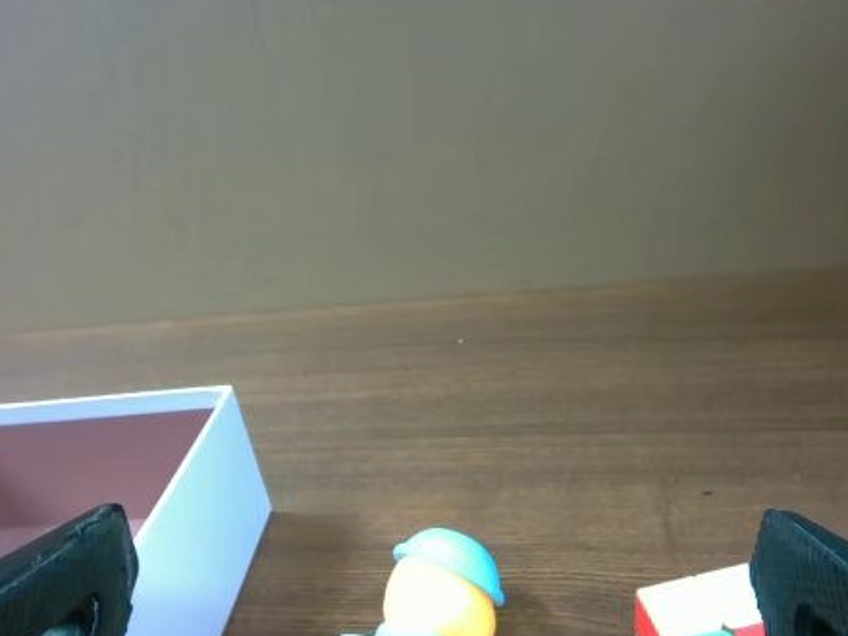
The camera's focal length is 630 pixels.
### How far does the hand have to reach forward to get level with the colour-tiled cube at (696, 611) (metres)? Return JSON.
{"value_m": 0.090}

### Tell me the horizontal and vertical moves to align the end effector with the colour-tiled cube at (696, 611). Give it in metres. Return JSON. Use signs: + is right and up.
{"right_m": 0.090, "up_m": -0.124}

